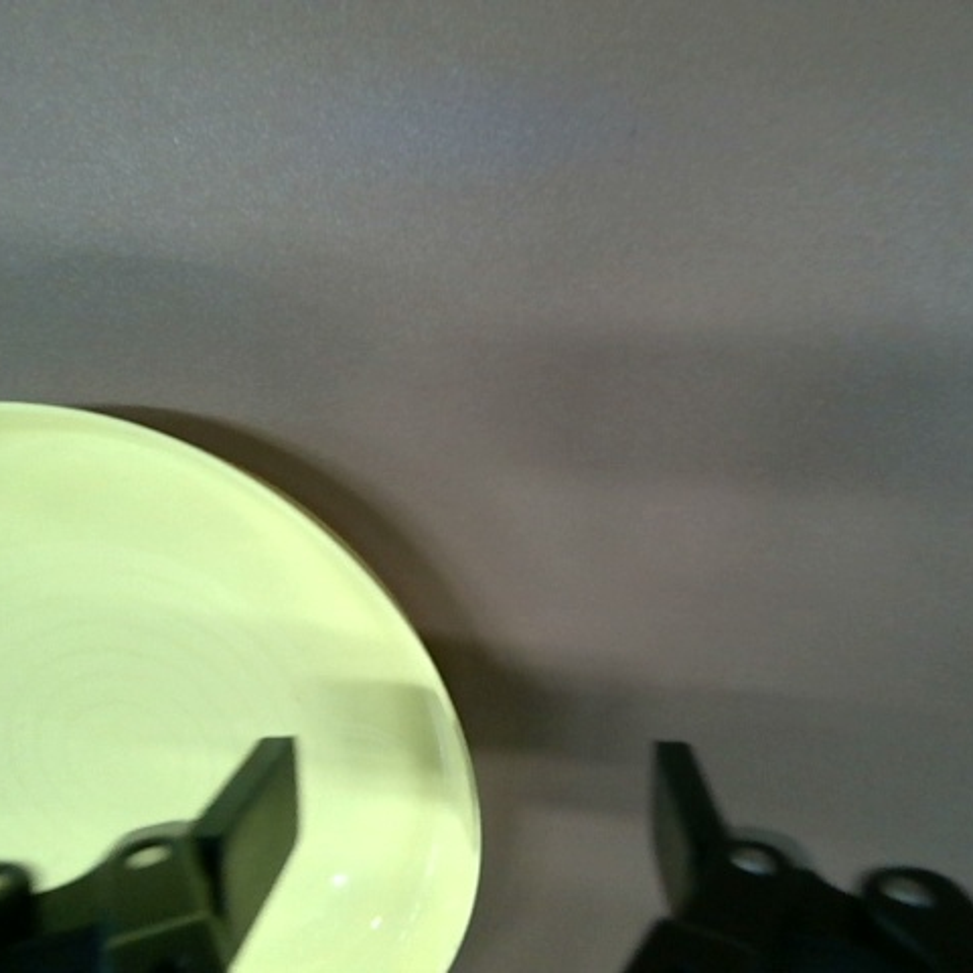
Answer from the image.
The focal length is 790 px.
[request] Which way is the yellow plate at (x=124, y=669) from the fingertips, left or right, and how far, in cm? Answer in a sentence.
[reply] I'd say 8.4 centimeters left.
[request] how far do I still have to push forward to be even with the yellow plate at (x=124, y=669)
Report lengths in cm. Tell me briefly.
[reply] Approx. 2.0 centimeters.
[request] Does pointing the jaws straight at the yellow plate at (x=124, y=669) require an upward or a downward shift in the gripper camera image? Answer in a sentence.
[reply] Move up in the image.
